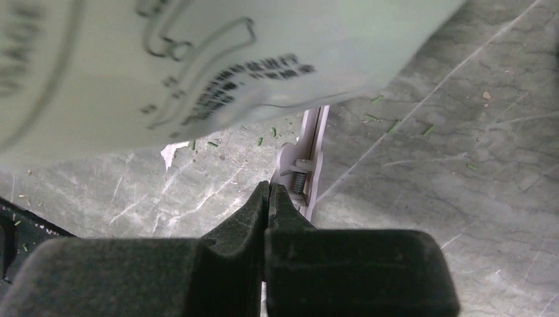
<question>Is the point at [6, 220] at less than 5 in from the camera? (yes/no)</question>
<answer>no</answer>
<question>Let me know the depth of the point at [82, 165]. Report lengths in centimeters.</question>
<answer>Its depth is about 23.2 cm.</answer>
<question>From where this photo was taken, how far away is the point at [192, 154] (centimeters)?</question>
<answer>20.4 cm or so.</answer>
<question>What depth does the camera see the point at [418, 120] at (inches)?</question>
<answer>Around 6.4 in.</answer>
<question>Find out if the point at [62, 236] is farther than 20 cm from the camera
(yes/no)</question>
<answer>yes</answer>
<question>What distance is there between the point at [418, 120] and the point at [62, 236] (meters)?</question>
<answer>Somewhere around 0.311 m.</answer>
